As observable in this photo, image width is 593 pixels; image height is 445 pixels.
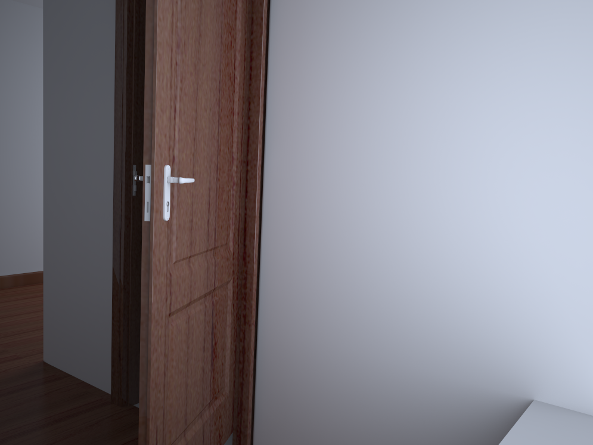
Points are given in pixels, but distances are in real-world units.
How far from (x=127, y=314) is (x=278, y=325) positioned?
88cm

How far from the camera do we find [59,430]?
2205 millimetres

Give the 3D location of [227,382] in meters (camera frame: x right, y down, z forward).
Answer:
(-0.25, 0.58, 1.91)

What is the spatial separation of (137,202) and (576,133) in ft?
5.89

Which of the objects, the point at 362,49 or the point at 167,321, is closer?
the point at 167,321

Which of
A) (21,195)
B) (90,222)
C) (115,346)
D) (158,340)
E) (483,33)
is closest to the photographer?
(158,340)

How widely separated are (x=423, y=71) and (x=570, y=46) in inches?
15.2

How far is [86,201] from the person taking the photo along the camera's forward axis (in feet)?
8.64

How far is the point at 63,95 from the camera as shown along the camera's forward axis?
2.71 metres

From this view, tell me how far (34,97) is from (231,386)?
12.7ft

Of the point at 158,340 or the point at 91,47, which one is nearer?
the point at 158,340

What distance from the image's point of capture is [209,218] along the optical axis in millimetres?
1640

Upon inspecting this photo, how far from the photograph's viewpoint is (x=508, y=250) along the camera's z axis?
1.41 m

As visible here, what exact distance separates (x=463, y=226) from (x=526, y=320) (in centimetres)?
30

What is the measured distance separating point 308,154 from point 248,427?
1028 millimetres

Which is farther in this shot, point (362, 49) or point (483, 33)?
point (362, 49)

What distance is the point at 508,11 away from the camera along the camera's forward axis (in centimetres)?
139

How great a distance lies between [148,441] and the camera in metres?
1.32

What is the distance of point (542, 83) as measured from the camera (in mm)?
1347

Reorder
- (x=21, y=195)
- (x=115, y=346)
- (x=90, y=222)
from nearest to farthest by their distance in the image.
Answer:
(x=115, y=346), (x=90, y=222), (x=21, y=195)

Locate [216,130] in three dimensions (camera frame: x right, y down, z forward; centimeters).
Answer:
(-25, -29, 165)

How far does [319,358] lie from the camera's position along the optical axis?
1.81 meters

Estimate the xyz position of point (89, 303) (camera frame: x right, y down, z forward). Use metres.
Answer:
(-1.05, 0.41, 2.66)
